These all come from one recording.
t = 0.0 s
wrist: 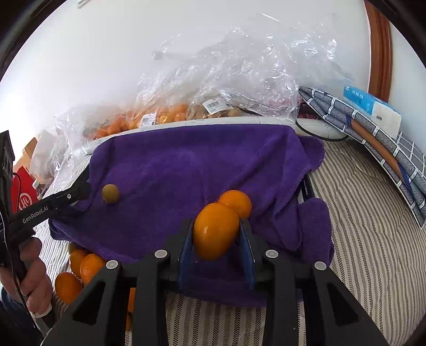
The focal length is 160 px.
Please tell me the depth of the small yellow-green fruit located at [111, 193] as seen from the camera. It's 18.2 cm away.
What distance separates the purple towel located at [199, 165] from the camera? Estimated at 21.1 cm.
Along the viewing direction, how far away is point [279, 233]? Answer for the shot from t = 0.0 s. Around 13.0 cm.
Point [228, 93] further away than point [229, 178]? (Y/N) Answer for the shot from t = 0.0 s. Y
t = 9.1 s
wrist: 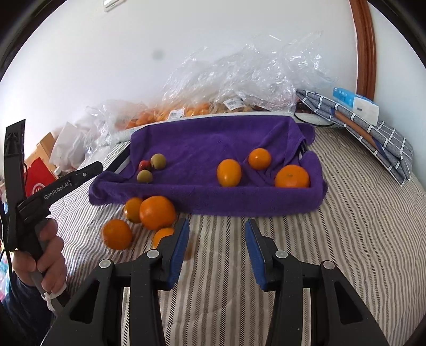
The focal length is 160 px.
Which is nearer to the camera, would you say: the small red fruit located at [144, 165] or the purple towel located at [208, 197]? It's the purple towel.
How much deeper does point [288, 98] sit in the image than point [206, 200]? Around 12.5 cm deeper.
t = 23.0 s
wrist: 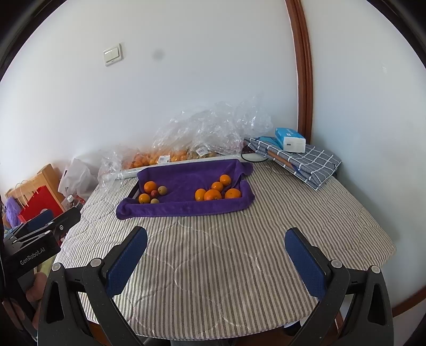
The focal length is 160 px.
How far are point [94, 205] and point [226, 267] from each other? The distance is about 49.7 cm.
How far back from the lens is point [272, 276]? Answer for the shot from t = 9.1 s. Looks like 6.6 cm.
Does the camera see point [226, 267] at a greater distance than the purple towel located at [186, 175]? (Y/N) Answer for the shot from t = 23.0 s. N
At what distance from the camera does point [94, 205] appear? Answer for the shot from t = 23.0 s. That's 46.4 cm.
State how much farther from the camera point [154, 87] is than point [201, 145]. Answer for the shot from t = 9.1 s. I'd say 13.4 cm.
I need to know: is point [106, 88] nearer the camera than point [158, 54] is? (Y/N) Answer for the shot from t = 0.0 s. N
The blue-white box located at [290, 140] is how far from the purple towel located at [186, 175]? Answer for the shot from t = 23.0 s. I get 38.2 cm.
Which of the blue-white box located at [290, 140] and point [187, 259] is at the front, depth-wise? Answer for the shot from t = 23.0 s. Point [187, 259] is closest.
